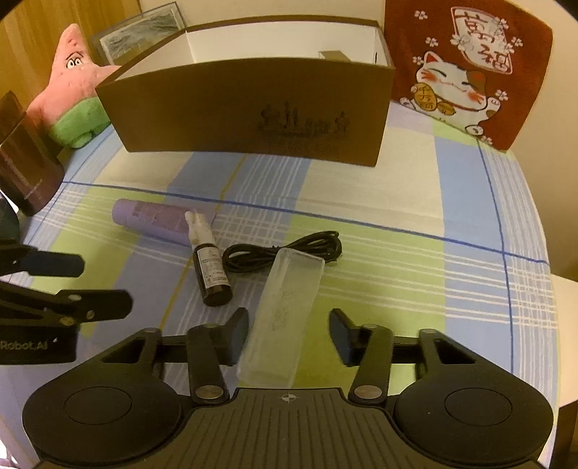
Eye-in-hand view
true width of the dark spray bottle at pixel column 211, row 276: 2.3 cm.
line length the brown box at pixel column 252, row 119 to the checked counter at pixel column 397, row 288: 21.2 cm.
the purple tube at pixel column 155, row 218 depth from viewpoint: 23.6 cm.
